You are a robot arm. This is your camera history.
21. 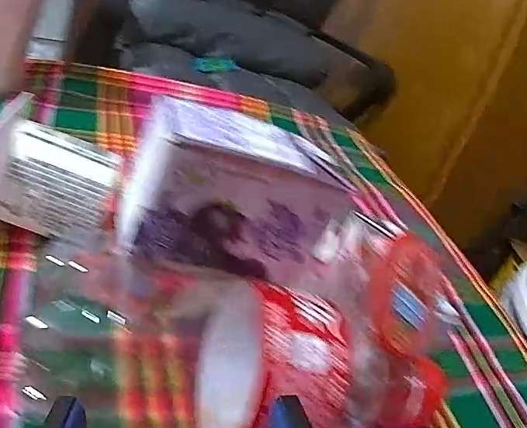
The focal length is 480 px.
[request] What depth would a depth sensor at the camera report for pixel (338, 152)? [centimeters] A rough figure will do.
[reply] about 49 cm
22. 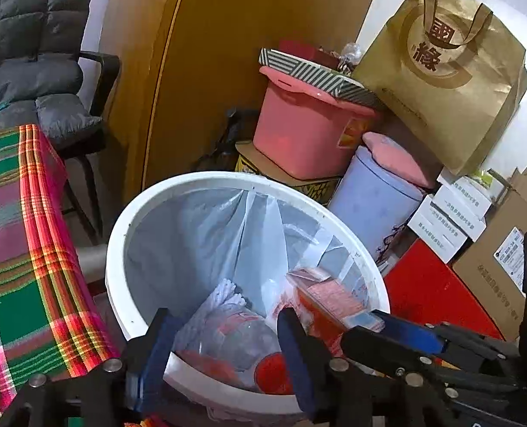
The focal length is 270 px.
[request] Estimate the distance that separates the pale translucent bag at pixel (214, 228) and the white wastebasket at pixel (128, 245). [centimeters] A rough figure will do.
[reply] about 13 cm
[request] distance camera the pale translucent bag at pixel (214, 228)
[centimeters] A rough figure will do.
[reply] about 30 cm
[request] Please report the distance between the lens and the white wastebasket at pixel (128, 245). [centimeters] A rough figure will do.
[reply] about 17 cm
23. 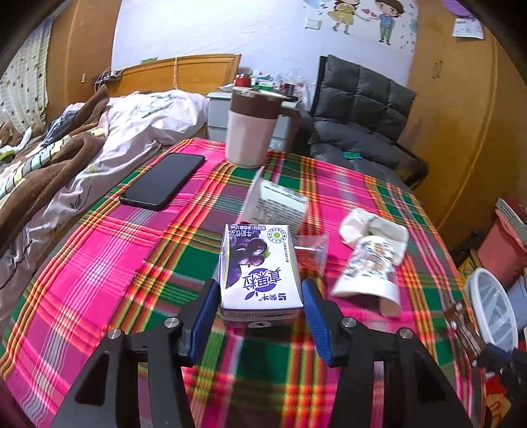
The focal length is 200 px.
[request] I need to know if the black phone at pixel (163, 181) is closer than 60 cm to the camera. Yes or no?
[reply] yes
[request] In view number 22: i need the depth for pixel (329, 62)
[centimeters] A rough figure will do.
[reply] about 51 cm
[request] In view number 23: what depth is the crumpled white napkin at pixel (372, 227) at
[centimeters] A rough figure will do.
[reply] about 22 cm
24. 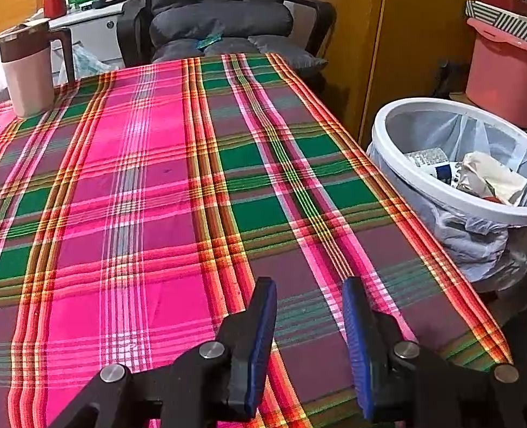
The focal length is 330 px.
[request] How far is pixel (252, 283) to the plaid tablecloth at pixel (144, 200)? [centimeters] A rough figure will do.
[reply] about 12 cm
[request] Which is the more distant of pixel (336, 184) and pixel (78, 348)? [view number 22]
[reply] pixel (336, 184)
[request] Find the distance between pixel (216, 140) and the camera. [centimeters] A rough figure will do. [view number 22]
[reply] about 62 cm
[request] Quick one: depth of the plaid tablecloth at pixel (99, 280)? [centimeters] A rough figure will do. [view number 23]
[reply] about 14 cm
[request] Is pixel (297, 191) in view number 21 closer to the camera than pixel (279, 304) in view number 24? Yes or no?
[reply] yes
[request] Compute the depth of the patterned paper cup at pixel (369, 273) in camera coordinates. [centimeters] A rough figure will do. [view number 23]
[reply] about 16 cm
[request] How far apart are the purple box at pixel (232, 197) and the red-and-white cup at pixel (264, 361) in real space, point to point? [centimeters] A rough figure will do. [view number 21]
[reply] about 5 cm
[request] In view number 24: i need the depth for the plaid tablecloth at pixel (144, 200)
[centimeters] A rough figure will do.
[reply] about 26 cm
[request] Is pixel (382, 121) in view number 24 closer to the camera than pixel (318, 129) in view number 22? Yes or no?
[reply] yes
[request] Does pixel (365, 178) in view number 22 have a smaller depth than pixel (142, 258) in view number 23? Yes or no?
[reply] no
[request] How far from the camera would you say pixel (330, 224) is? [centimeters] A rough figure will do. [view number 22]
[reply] about 29 cm
